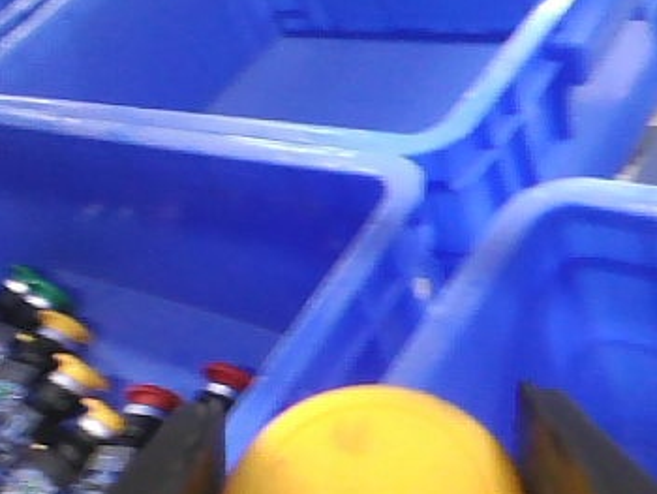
Query: Depth estimate for pixel x=303, y=32, please. [centimetres] Leave out the unit.
Result: 87.0
Query: Estimate the distance between the camera and pixel x=577, y=220. [centimetres] Leave out the unit.
Result: 35.4
Query: What's the camera's distance to pixel x=560, y=72 in centimetres? Leave out the unit.
Result: 46.9
Query: What's the camera depth reading for pixel x=652, y=153 in centimetres? Leave out the unit.
Result: 56.9
Query: How far off is pixel x=190, y=183 from whoever took this picture in centimetres? Leave out the unit.
Result: 50.4
